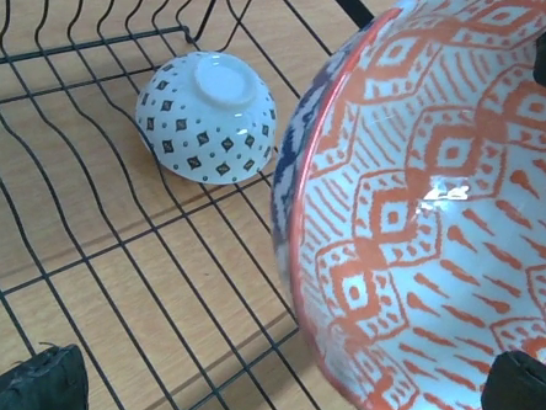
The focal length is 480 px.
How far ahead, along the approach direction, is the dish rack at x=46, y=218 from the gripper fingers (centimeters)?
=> 21.7cm
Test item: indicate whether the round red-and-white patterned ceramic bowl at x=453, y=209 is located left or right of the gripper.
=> right
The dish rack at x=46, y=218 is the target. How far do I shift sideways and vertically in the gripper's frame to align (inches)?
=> left 6.5in / down 3.1in
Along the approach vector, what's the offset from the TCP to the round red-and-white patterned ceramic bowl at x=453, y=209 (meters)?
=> 0.085m
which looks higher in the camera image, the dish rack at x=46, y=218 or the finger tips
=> the dish rack at x=46, y=218
